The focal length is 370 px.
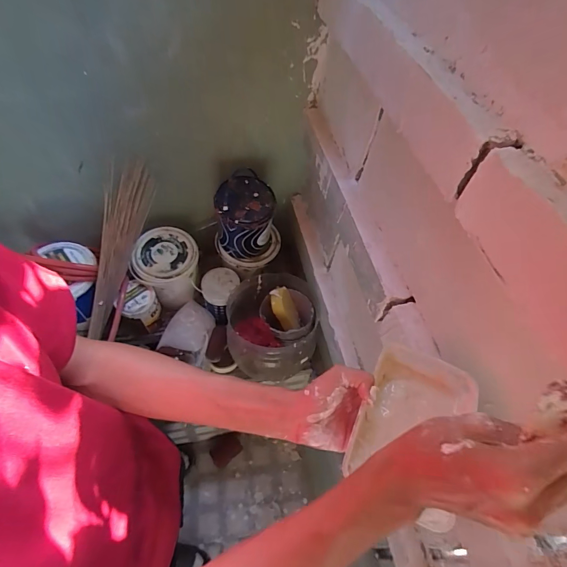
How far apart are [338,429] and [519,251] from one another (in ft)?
0.866

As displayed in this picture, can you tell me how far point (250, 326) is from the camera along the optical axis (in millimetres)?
956

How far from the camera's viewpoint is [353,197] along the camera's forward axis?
0.703 metres

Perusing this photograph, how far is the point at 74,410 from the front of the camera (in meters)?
0.309

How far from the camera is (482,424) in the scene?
260mm

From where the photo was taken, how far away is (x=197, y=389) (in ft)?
1.351

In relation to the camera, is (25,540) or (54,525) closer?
(25,540)

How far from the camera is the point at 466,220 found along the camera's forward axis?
0.395 m

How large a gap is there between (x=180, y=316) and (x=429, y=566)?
751mm

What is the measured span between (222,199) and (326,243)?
0.281 metres

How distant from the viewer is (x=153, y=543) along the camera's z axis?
17.24 inches

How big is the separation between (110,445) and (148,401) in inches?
2.31

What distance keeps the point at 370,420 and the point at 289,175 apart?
29.01 inches

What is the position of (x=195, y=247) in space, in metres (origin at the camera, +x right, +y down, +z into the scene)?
(-0.250, -0.101, 1.048)

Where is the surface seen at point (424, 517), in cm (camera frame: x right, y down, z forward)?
(13.7, 22.8, 36.2)

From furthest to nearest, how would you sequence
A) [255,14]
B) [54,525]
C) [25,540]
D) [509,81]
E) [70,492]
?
[255,14]
[509,81]
[70,492]
[54,525]
[25,540]

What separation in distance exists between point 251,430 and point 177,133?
2.351ft

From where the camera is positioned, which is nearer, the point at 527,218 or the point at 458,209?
the point at 527,218

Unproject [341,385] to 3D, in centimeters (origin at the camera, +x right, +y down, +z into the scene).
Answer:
(6.3, 11.0, 39.9)

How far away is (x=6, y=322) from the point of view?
0.874ft

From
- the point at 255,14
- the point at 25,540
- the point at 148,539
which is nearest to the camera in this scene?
the point at 25,540

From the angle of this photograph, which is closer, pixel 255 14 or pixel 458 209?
pixel 458 209

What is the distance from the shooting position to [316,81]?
32.87 inches
